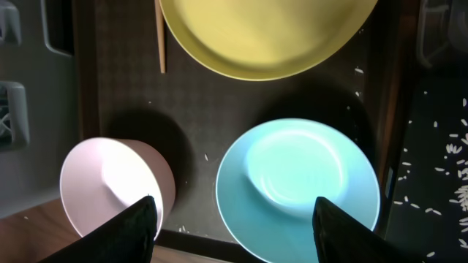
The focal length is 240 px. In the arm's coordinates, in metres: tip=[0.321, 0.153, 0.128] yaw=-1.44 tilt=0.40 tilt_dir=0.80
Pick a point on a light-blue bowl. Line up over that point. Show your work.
Light-blue bowl: pixel (293, 161)
Spot straight below the gripper: (268, 152)
Gap right in the picture ~ 0.023 m
Gap up in the picture ~ -0.007 m
Picture right, in the arm's axes = (cos(yaw), sin(yaw)) = (cos(-1.44), sin(-1.44)) = (0.130, -0.991)
Picture up, in the arm's axes = (-sin(yaw), cos(yaw)) = (0.991, 0.130)
Move = gap right * picture right + gap up * picture up = 0.023 * (0.130, -0.991) + (-0.007) * (0.991, 0.130) = (-0.004, -0.024) m
Target = tip + move = (0.321, 0.153) + (-0.004, -0.024) = (0.317, 0.129) m
Length of the move = sqrt((-0.004)**2 + (-0.024)**2) = 0.024 m
Lined up to begin with (within 0.02 m)? 0.024 >= 0.02, so no
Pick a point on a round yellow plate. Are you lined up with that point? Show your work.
Round yellow plate: pixel (256, 39)
Spot straight below the gripper: (268, 152)
Gap right in the picture ~ -0.013 m
Gap up in the picture ~ 0.103 m
Picture right, in the arm's axes = (cos(yaw), sin(yaw)) = (cos(-1.44), sin(-1.44)) = (0.130, -0.991)
Picture up, in the arm's axes = (-sin(yaw), cos(yaw)) = (0.991, 0.130)
Move = gap right * picture right + gap up * picture up = -0.013 * (0.130, -0.991) + 0.103 * (0.991, 0.130) = (0.100, 0.026) m
Target = tip + move = (0.321, 0.153) + (0.100, 0.026) = (0.421, 0.179) m
Length of the move = sqrt(0.100**2 + 0.026**2) = 0.103 m
Lined up (within 0.02 m)? 0.103 >= 0.02, so no
